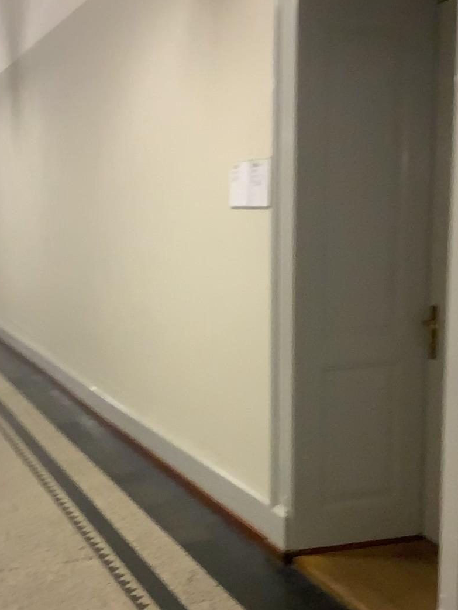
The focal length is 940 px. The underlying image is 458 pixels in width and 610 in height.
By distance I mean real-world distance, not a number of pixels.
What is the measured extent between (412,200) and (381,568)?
5.07 feet

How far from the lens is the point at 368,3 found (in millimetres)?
3859

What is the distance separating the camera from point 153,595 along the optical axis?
3594 mm

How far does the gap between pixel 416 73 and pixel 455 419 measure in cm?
173

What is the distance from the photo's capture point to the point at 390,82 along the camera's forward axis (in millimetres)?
3950

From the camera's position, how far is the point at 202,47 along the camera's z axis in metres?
4.78

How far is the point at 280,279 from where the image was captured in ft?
12.7

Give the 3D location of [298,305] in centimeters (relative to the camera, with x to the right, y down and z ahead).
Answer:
(28, 0, 389)

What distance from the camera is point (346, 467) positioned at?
4069 millimetres

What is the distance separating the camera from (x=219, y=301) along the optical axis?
4.69 metres

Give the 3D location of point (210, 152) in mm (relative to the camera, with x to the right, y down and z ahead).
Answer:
(-94, -762, 4711)

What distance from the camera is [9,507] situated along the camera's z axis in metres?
4.56

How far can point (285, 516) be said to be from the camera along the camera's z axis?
3.95 meters

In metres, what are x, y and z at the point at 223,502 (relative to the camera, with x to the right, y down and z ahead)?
(-0.03, 0.97, 4.56)
